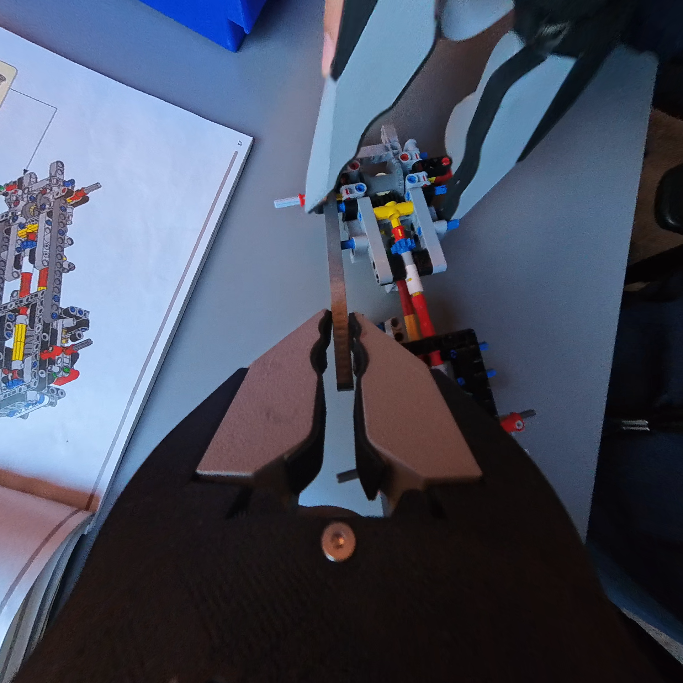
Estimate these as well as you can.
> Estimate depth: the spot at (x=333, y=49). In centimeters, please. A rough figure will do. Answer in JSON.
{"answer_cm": 11}
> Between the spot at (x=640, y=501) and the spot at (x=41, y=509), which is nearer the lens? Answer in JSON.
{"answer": "spot at (x=41, y=509)"}
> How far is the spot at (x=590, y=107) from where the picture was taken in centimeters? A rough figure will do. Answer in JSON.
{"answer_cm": 24}
